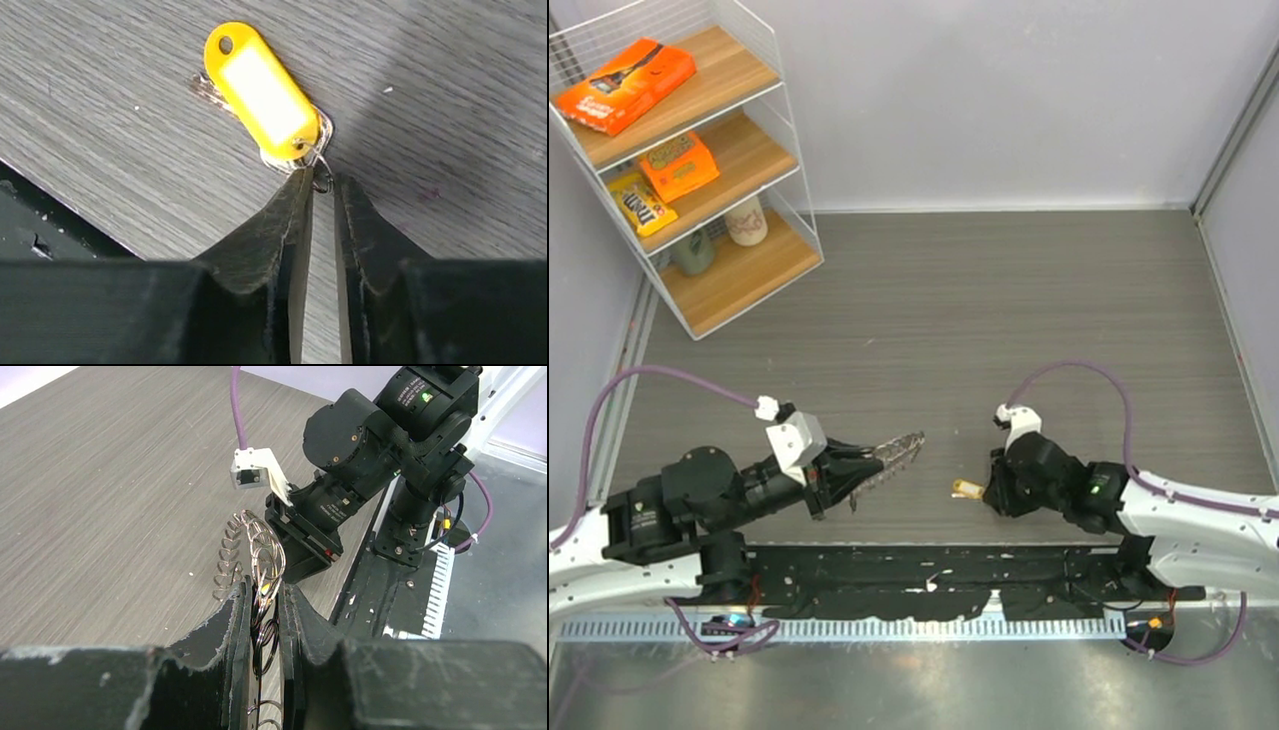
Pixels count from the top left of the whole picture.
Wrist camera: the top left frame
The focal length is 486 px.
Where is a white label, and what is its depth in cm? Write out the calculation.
Position in the image: (260, 92)
Endpoints: (234, 55), (294, 135)
Size in the image = √((294 − 234)² + (135 − 55)²) = 100 px
Actual size ≈ 3.1 cm
Distance from the camera = focal length × actual size ÷ size in the image = 486 × 3.1 ÷ 100 = 15.1 cm
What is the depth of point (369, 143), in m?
0.15
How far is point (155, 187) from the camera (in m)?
0.18
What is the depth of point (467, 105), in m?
0.13
